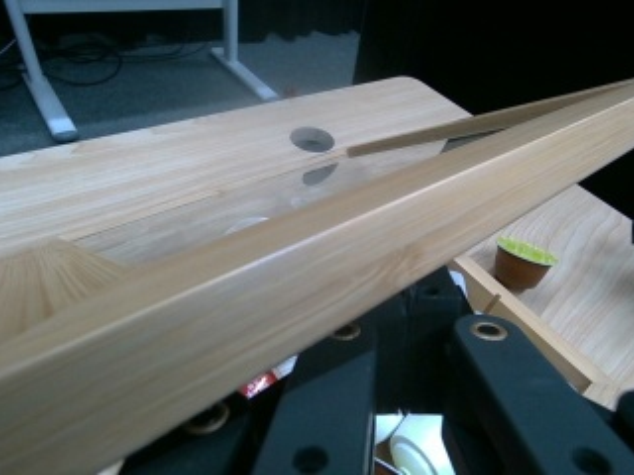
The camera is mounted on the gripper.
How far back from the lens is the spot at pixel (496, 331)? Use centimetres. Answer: About 7.1 cm.
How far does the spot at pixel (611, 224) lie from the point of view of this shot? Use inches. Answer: About 17.8 in.
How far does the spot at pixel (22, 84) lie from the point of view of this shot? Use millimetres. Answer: About 1646 mm.
